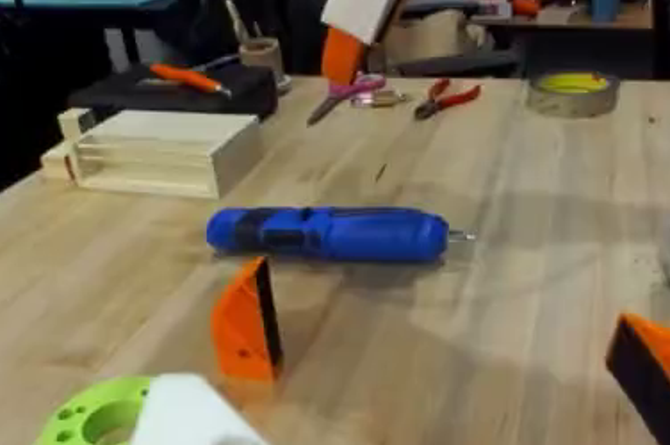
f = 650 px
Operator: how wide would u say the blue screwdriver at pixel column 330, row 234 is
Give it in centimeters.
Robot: 4.4 cm.
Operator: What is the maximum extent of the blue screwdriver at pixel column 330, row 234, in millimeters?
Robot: 206 mm.
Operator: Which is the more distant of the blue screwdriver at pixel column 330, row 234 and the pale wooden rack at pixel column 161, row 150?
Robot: The pale wooden rack.
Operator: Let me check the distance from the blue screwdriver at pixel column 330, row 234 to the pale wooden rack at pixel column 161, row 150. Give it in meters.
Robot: 0.266 m.
